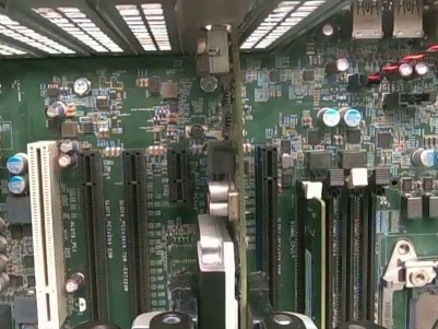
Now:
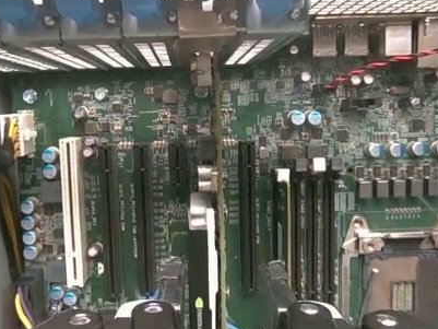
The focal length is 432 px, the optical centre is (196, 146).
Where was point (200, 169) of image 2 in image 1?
[213, 187]
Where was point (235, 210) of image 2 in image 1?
[251, 233]
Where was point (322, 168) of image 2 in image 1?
[363, 182]
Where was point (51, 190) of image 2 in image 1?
[20, 208]
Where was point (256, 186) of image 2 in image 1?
[277, 203]
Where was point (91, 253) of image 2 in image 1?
[69, 286]
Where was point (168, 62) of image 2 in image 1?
[167, 44]
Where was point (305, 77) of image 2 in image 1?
[341, 65]
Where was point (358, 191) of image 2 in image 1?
[406, 210]
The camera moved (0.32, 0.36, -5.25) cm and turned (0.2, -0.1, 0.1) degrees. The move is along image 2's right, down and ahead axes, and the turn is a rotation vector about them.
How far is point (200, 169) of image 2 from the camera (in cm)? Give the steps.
In image 1: (213, 187)
Lens distortion: small
Without the rotation = (213, 187) rotated by (-0.2, 0.1, -0.1) degrees = (214, 188)
Disparity in y = 188 - 169 = 19 px
Pixels from centre = 188 - 146 = 42 px
Depth = (focal length * move down - pixels from centre * move ahead) / disparity = (432 * 0.36 - 42 * (-5.25)) / 19 = (155.52 - (-220.5)) / 19 = 376.02 / 19 = 19.8 cm
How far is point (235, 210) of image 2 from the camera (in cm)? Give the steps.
In image 1: (251, 233)
Lens distortion: small
Without the rotation = (251, 233) rotated by (-0.2, 0.1, -0.1) degrees = (252, 234)
Disparity in y = 234 - 210 = 24 px
Pixels from centre = 234 - 146 = 88 px
Depth = (focal length * move down - pixels from centre * move ahead) / disparity = (432 * 0.36 - 88 * (-5.25)) / 24 = (155.52 - (-462)) / 24 = 617.52 / 24 = 25.7 cm
